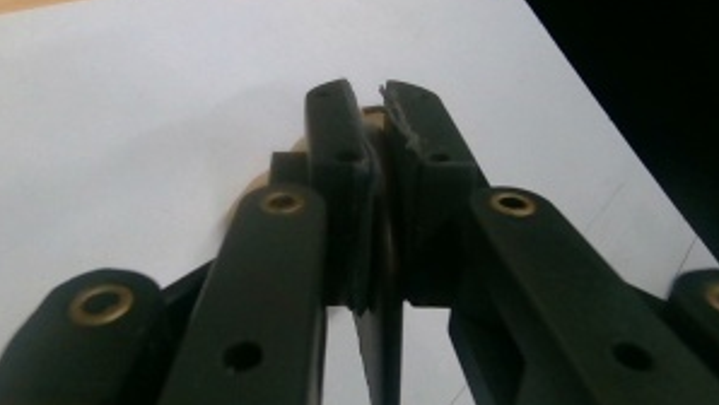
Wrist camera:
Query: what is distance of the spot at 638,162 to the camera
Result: 21.3 inches.
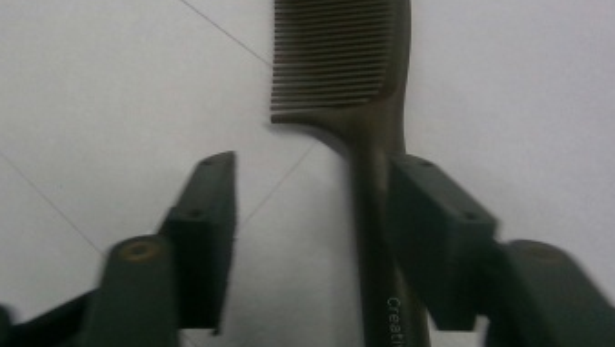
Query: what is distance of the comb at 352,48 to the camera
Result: 5.8 inches.
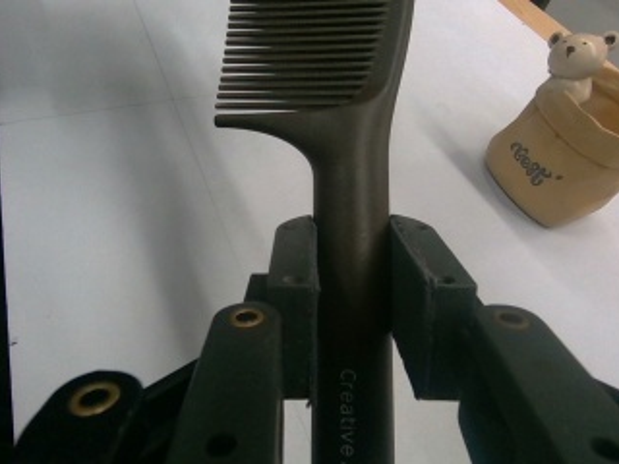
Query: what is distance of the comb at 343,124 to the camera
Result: 3.5 inches.
